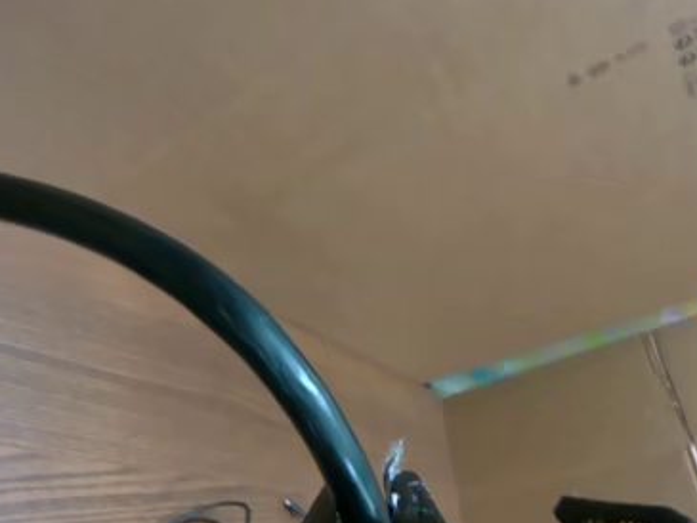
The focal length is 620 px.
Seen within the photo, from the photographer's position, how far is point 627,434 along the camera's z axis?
106.4 centimetres

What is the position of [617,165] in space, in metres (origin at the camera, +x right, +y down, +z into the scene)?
(0.314, -0.112, 0.706)

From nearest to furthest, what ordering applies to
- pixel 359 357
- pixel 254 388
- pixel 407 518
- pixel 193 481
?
pixel 407 518 < pixel 193 481 < pixel 254 388 < pixel 359 357

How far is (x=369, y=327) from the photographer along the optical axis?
1000 millimetres

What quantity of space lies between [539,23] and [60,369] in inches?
21.38

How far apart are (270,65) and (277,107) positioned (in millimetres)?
49

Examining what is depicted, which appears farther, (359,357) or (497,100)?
(359,357)

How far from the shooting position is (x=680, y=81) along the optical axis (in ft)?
1.976

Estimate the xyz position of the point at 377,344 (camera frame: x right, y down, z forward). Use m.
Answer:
(0.051, 0.142, 1.060)

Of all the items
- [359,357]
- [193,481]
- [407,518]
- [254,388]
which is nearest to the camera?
[407,518]

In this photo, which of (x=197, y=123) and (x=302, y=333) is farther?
(x=302, y=333)

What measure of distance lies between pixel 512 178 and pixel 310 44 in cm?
29.9

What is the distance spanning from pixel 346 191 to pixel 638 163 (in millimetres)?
341

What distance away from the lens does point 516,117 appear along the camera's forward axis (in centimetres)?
63.1

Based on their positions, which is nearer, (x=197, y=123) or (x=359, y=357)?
(x=197, y=123)

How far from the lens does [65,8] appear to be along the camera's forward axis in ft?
1.589

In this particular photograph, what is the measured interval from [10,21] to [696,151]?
27.19 inches

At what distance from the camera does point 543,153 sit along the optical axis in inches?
26.81

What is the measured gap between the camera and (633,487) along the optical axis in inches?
40.41

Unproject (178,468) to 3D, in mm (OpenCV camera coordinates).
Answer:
(-181, 222, 670)

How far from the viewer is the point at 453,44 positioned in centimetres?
54.7

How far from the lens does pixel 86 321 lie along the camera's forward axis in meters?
0.652

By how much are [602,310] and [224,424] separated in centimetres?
66.1
